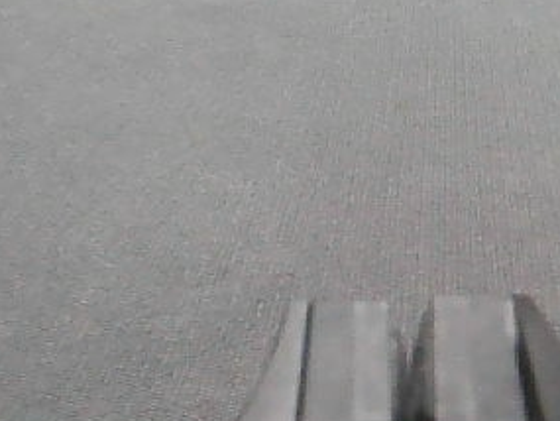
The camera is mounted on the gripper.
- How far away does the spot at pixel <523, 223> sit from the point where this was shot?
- 0.377 metres
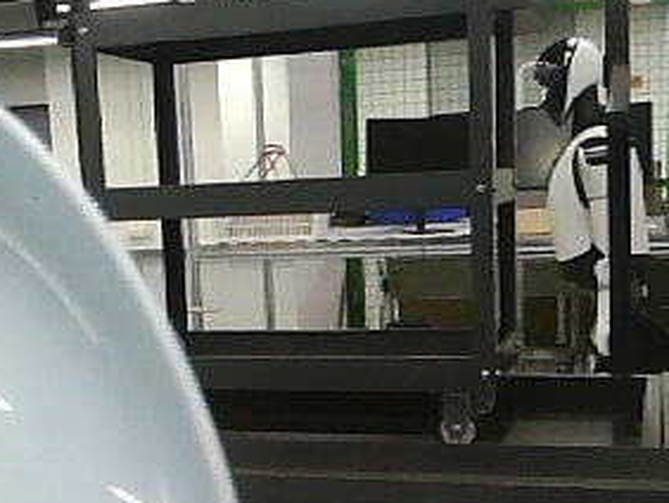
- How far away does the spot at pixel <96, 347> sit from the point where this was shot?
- 0.148 metres
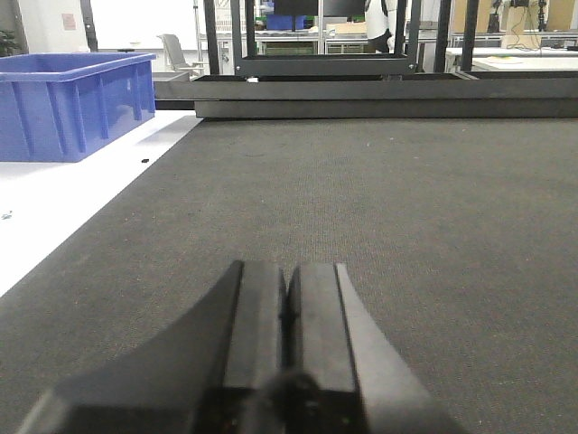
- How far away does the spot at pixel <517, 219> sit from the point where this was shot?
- 0.506 metres
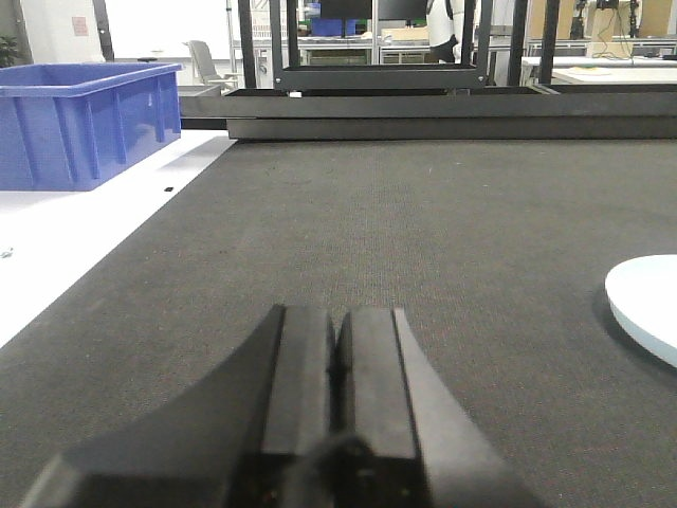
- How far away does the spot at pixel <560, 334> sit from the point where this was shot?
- 0.383 metres
